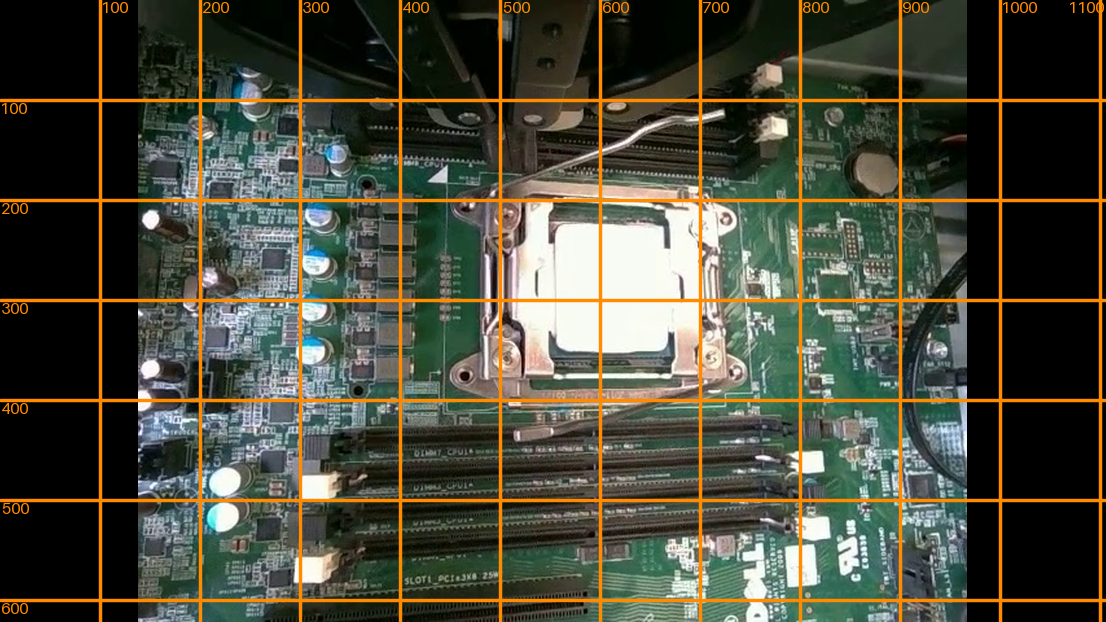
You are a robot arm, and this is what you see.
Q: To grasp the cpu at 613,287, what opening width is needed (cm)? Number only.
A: 4.0
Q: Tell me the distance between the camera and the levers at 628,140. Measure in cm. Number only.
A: 17.9
